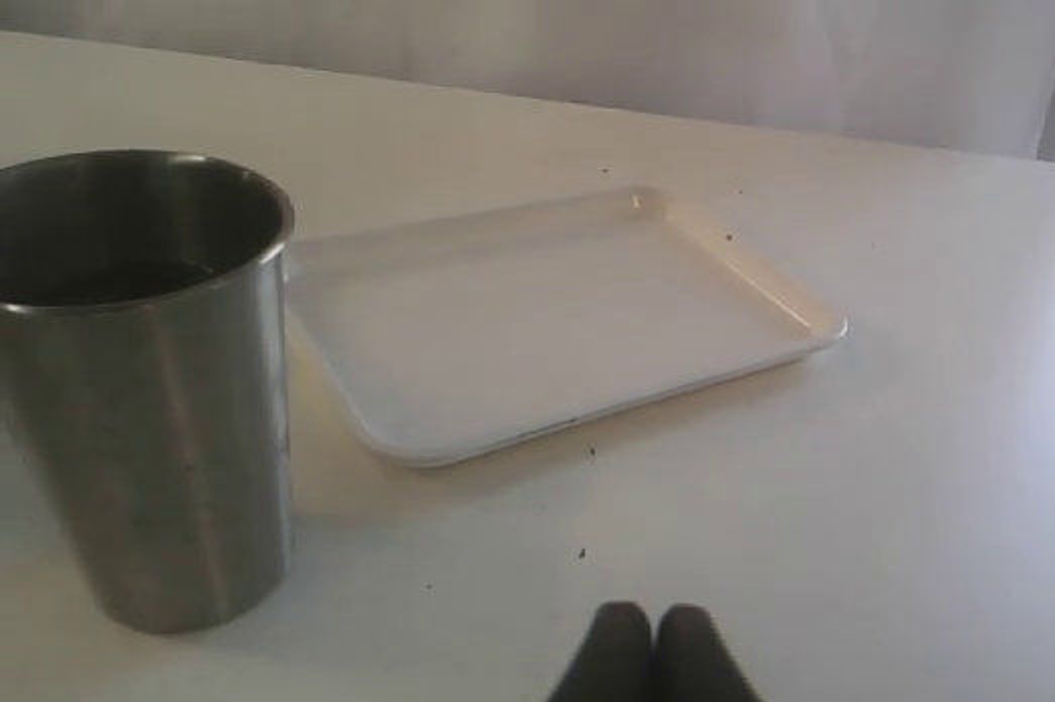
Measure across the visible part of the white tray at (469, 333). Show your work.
Real span ≈ 23.3 cm
Edge pixels: (321, 361), (791, 284)
Apparent span = sqrt((791 - 321)^2 + (361 - 284)^2) = 476 px
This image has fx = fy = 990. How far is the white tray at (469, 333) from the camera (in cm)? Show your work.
Distance = focal length * real span / apparent span = 990 * 23.3 / 476 = 48.5 cm
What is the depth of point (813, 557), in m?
0.359
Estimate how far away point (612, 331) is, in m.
0.472
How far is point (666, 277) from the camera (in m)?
0.519
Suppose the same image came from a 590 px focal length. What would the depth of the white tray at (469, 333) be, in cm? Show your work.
Distance = focal length * real span / apparent span = 590 * 23.3 / 476 = 28.9 cm
